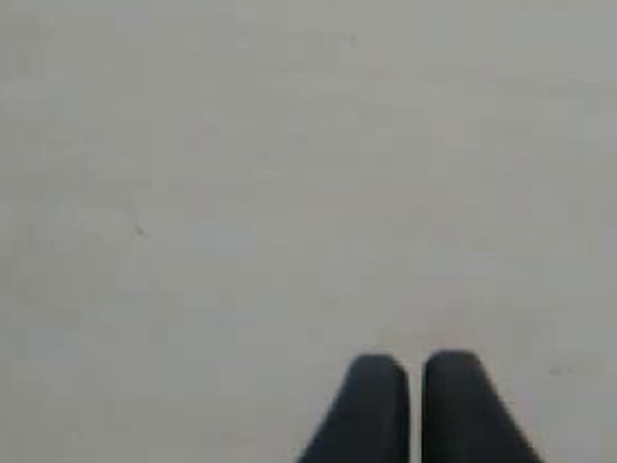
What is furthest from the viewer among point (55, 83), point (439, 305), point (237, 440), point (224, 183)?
point (55, 83)

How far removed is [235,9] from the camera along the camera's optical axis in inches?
19.90

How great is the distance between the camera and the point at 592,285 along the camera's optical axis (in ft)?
1.20

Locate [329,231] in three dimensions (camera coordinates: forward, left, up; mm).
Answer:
(386, -7, 0)

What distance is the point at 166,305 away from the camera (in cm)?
35.8

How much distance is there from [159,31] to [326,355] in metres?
0.21

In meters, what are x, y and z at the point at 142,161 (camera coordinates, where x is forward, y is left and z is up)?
(0.418, 0.063, 0.027)

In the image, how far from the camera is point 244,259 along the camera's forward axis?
1.221 ft

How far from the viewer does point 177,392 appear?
0.33 metres

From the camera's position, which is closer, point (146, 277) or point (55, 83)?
point (146, 277)

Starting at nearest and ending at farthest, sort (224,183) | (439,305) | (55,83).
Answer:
(439,305), (224,183), (55,83)

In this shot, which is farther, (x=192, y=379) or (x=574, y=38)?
(x=574, y=38)

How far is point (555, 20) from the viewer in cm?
49.8

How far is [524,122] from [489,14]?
8.9cm

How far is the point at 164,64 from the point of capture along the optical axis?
47.0cm

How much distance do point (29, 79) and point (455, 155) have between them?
0.18 metres

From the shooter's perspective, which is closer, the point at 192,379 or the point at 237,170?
the point at 192,379

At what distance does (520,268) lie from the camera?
372 mm

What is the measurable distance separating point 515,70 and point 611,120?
5.1 centimetres

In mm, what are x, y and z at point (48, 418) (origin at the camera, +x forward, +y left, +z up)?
(329, 74, -54)

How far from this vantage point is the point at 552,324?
0.35 metres

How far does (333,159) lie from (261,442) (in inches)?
5.32

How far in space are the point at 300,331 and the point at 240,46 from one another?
6.94 inches
